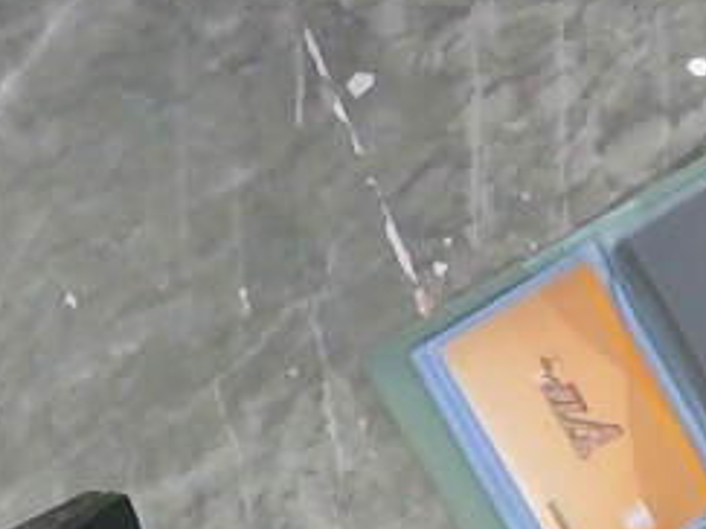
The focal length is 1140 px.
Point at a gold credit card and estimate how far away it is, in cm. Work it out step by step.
Position in the image: (562, 390)
Edges: (509, 471), (657, 384)
Apparent size = √((657 - 509)² + (471 - 384)²) = 172 px
Physical size ≈ 5.3 cm
Distance from the camera = focal length · physical size / apparent size = 1140 · 5.3 / 172 = 35.1 cm
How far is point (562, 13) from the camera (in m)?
0.361
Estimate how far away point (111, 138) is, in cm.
32.2
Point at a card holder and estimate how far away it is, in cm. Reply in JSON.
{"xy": [684, 356], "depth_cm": 35.5}
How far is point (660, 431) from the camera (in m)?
0.352
